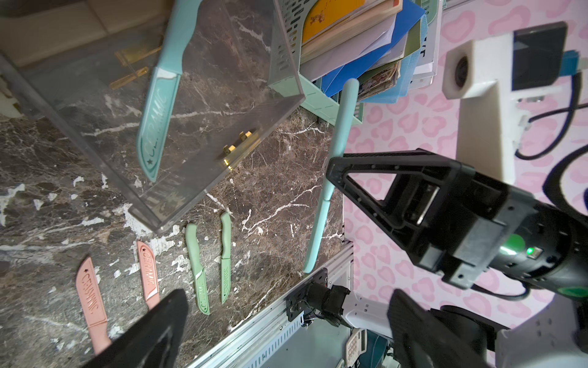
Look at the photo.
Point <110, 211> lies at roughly 11 in from the camera.
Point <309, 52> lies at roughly 16 in from the camera.
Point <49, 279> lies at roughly 9 in from the camera.
